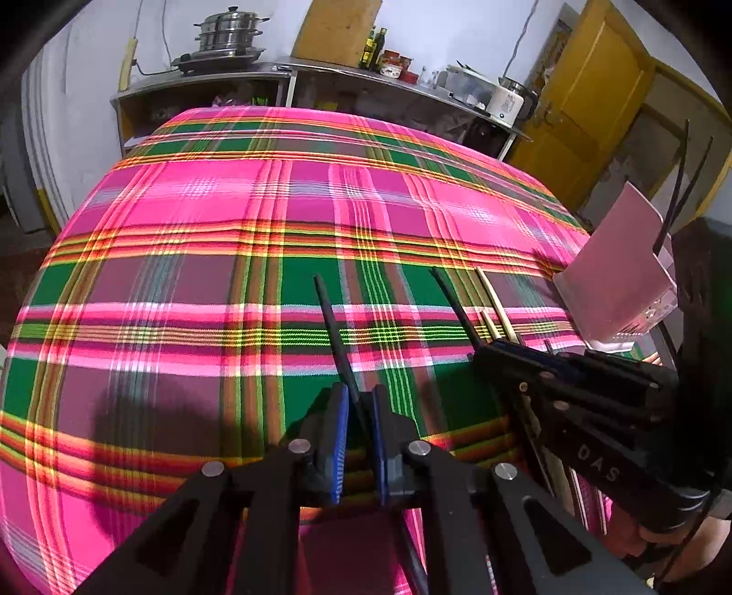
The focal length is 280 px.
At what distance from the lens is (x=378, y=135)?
1.125 ft

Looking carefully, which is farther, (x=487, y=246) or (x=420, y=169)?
(x=420, y=169)

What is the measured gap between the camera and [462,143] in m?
1.313

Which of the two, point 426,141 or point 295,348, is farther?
point 426,141

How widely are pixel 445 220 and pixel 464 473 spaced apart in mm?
219

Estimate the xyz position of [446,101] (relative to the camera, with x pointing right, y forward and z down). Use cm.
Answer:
(33.9, 84.3, -88.0)

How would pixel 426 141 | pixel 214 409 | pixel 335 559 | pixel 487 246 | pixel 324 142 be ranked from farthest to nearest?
1. pixel 426 141
2. pixel 324 142
3. pixel 487 246
4. pixel 214 409
5. pixel 335 559

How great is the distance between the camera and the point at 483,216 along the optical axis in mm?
265

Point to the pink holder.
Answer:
(617, 270)

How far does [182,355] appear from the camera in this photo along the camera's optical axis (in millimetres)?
114

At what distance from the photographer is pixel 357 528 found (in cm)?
9.5

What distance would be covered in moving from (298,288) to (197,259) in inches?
2.62

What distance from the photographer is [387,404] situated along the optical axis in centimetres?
10.5

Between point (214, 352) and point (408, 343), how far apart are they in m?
0.101

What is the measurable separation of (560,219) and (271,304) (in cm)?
49.9

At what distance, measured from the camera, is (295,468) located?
0.072 meters

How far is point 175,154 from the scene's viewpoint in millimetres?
206

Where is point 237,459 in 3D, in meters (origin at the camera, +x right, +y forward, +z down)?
(-0.052, 0.098, 0.058)
